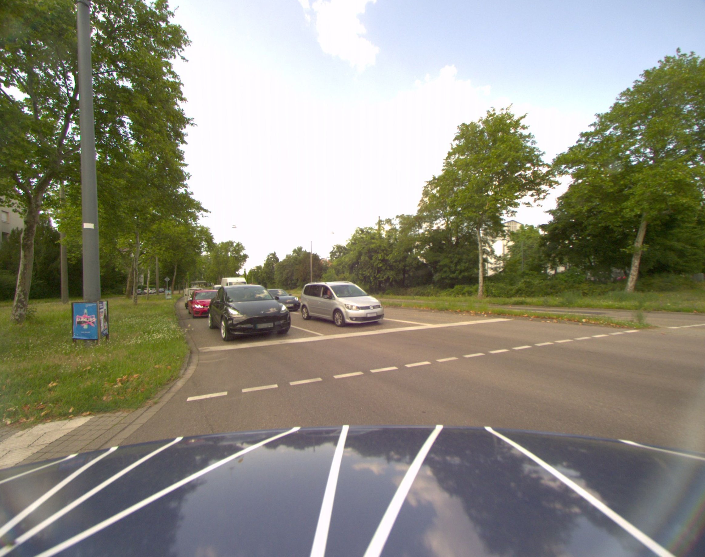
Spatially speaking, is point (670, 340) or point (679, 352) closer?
point (679, 352)

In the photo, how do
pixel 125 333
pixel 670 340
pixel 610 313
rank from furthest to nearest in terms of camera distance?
pixel 610 313, pixel 125 333, pixel 670 340

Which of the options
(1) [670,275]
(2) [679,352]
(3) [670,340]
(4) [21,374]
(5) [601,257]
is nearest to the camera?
(4) [21,374]

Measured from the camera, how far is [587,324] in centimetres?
902

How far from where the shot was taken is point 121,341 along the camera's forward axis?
784cm

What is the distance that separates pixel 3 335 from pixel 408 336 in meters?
13.3

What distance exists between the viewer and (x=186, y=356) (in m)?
6.19

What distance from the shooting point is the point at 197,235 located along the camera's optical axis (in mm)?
34972

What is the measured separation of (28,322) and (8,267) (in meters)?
35.1

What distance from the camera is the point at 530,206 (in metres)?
20.8

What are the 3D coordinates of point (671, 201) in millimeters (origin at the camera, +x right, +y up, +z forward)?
(15505, 3707, 13981)

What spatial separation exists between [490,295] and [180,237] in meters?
36.3

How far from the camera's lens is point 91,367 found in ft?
15.3

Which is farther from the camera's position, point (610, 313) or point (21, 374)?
point (610, 313)

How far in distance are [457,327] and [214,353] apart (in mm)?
7668

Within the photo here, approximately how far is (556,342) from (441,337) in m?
2.79

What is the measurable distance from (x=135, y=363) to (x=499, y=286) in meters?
26.8

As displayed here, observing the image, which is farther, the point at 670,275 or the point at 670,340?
the point at 670,275

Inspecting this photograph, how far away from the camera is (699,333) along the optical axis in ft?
27.4

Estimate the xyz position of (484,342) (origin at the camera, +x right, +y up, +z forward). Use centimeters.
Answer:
(346, -169, 732)

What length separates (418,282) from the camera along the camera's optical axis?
109ft

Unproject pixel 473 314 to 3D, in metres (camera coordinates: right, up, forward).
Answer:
(5.25, -1.55, 12.12)

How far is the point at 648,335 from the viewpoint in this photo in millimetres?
7838
